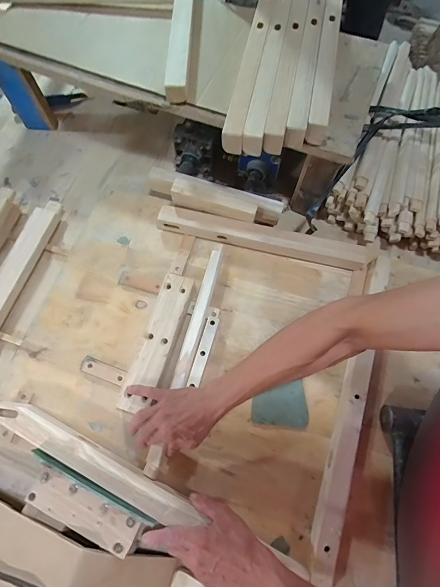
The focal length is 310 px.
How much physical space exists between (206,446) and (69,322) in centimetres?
34.7

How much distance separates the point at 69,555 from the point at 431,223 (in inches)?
32.47

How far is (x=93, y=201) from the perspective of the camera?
737 mm

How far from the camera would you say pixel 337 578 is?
482 millimetres

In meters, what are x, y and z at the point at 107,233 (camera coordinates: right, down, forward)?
(-0.242, -0.129, 0.674)

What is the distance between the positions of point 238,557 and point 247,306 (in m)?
0.39

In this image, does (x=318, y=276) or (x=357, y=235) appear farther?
(x=357, y=235)

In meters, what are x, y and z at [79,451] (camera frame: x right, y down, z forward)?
(-0.223, 0.251, 0.497)

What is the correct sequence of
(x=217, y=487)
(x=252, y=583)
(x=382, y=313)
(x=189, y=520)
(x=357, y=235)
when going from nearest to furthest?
(x=382, y=313) → (x=252, y=583) → (x=189, y=520) → (x=217, y=487) → (x=357, y=235)

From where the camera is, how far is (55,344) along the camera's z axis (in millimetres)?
592

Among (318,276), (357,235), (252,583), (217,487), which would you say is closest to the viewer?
(252,583)

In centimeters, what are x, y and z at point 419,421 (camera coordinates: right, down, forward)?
(32.3, 20.8, 50.8)

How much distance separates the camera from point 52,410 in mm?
553

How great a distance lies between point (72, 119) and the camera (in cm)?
82.3

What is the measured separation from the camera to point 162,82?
57.0cm

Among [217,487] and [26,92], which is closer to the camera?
[217,487]

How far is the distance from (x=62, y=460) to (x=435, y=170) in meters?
0.91

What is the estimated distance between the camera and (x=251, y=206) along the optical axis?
24.78 inches

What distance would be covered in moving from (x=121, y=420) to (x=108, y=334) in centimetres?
15.9

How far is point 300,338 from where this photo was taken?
0.41 m

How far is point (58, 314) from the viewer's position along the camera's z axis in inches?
24.08

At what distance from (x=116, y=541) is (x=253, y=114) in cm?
68.5

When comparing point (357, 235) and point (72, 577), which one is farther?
point (357, 235)
